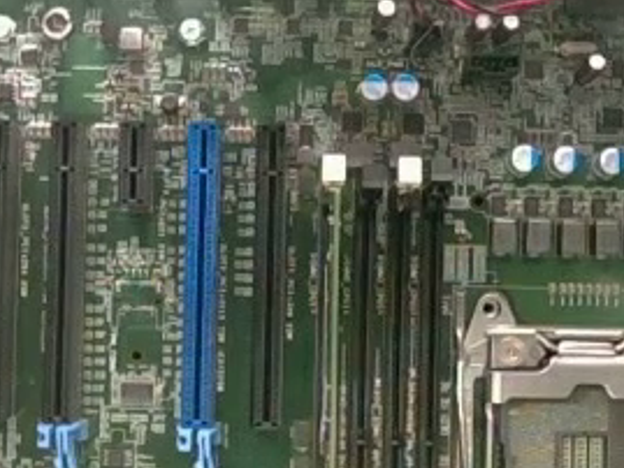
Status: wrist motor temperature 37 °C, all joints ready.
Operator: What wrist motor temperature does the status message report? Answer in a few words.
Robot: 37 °C
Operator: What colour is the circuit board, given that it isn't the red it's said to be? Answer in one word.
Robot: Green
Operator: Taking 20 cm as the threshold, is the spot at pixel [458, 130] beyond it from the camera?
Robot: Yes.
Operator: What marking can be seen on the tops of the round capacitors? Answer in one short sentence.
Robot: Their silvery tops each have a blue patch on one side.
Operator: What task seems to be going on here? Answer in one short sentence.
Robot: It looks like a computer motherboard is being inspected or worked on.
